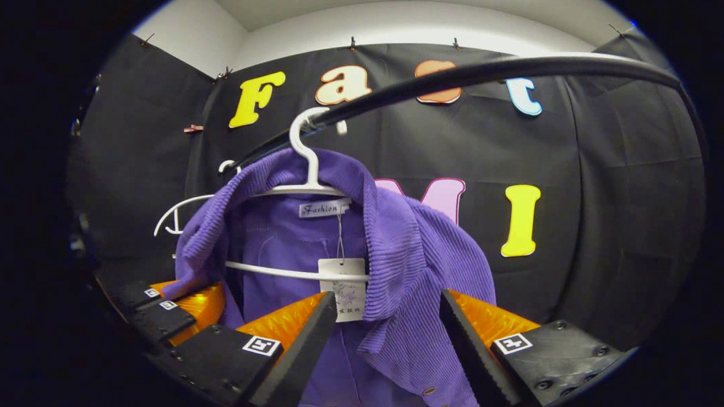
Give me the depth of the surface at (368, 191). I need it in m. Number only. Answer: 0.171
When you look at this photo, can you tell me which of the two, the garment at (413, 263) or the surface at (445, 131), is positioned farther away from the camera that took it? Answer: surface at (445, 131)
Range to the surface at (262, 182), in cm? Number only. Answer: 18.3
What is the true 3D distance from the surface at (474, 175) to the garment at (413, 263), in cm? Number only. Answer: 60.9
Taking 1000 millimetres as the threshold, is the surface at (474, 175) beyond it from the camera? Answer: No.
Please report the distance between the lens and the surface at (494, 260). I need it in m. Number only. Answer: 0.634
